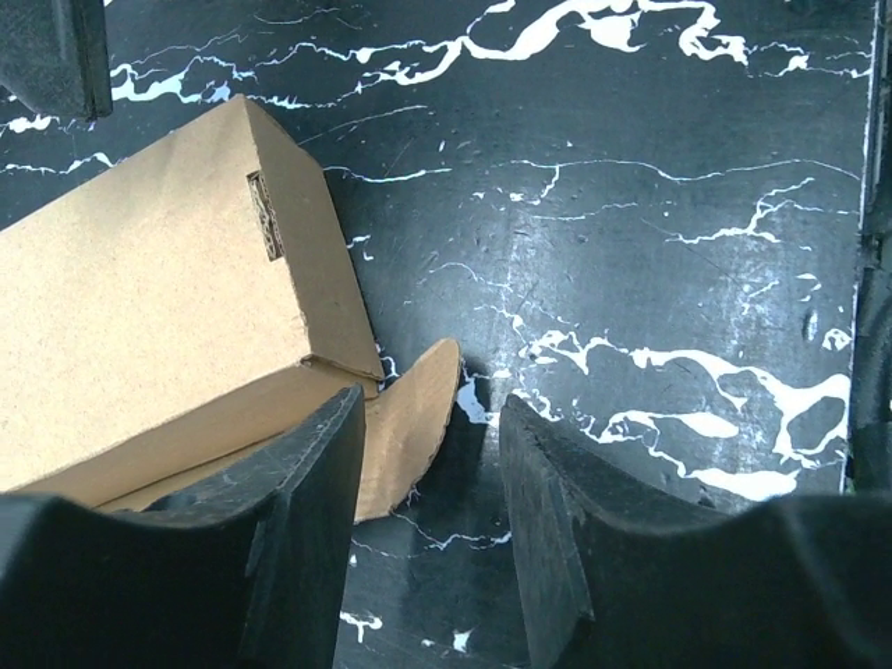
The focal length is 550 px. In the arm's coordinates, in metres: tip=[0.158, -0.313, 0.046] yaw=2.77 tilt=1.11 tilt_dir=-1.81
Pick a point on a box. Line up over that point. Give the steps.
Box: at (184, 312)
Spot straight below the gripper: (438, 410)
Error right in the image ~ -0.069 m
Error up in the image ~ 0.028 m
Image right, in the arm's axes = (cos(yaw), sin(yaw)) = (cos(2.77), sin(2.77)) = (-0.932, 0.363)
Image up, in the arm's axes = (-sin(yaw), cos(yaw)) = (-0.363, -0.932)
Move = error right * image right + error up * image up = -0.069 * (-0.932, 0.363) + 0.028 * (-0.363, -0.932) = (0.054, -0.051) m
New position = tip + move = (0.158, -0.313) + (0.054, -0.051) = (0.212, -0.364) m
Length of the move = sqrt(0.054**2 + (-0.051)**2) = 0.074 m
Lined up before the move (within 0.02 m)? 0.074 >= 0.02, so no
